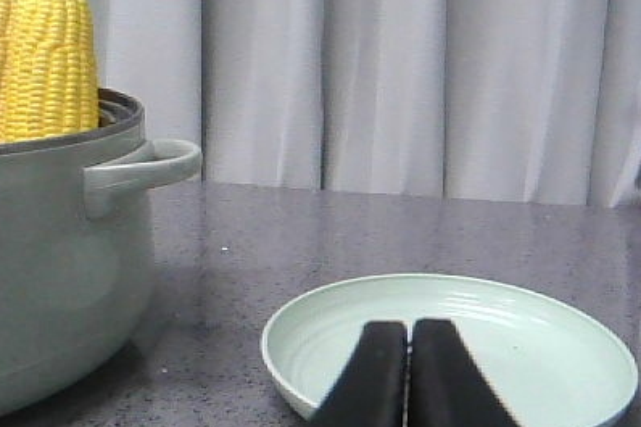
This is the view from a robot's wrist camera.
What distance separates the pot from the camera? Report lengths in centimetres. It's about 34.4 cm away.
if the hand moves 20 cm straight ahead, does it still fall short of the white plate
Write 1 for yes and 0 for no. 1
Left or right of the gripper: the white plate? Right.
Operator check: the pot left or right of TCP? Looks like left.
